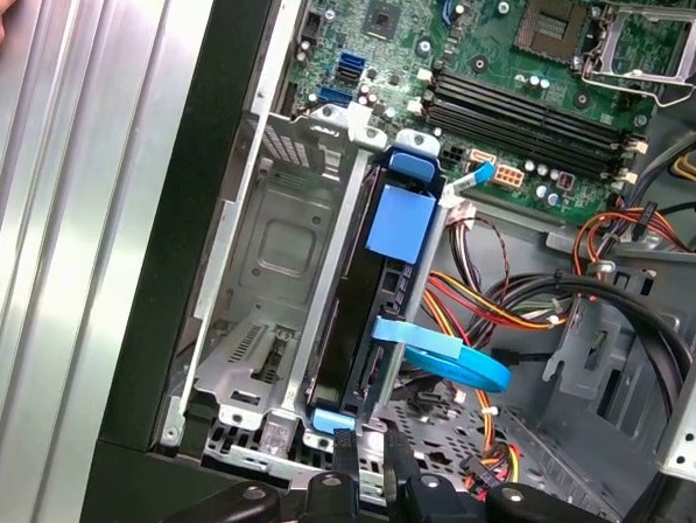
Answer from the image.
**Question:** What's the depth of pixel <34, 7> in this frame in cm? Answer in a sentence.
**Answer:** Pixel <34, 7> sits 31.5 centimetres from the camera.

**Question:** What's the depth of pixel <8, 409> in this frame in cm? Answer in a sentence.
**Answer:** Pixel <8, 409> sits 33.7 centimetres from the camera.

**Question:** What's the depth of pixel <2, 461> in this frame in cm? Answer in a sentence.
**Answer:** Pixel <2, 461> sits 34.0 centimetres from the camera.

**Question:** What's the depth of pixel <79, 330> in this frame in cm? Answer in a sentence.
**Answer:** Pixel <79, 330> sits 33.5 centimetres from the camera.

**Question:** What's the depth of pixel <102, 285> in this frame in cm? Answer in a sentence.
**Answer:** Pixel <102, 285> sits 33.3 centimetres from the camera.

